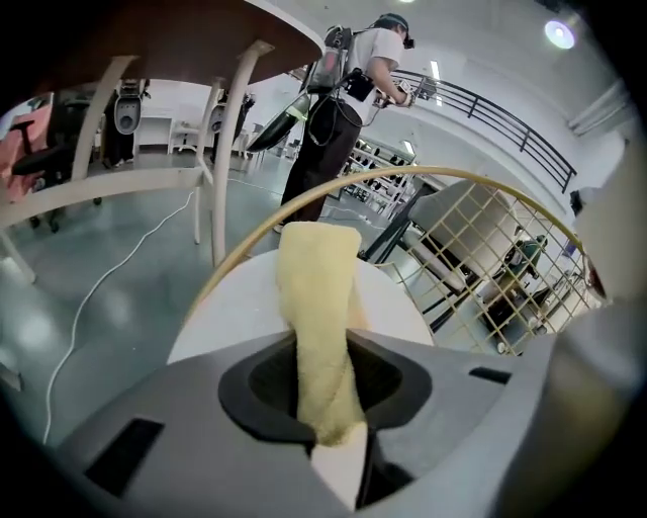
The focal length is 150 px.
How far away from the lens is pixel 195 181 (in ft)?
1.086

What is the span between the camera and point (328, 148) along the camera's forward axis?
719mm

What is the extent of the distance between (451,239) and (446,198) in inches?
6.14

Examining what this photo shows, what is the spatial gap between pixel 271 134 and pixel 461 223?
0.917m

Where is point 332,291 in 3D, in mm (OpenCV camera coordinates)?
(7, 26, 103)

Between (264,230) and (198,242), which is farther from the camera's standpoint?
(198,242)

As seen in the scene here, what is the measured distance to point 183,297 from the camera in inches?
17.80

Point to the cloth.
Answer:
[315,303]

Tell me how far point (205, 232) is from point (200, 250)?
0.168 meters

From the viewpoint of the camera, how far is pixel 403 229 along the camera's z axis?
737mm

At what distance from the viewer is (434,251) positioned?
25.96 inches

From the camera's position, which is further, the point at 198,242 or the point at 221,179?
the point at 198,242

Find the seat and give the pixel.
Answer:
[227,318]

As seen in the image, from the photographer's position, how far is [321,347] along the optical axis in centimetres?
9.2

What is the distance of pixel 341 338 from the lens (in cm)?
9.5

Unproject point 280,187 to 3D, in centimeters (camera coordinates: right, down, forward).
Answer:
(-59.5, -96.3, 203.7)

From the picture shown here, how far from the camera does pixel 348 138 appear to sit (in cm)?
69.0

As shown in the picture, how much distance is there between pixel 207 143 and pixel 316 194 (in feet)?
11.937

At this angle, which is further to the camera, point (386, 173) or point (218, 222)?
point (218, 222)
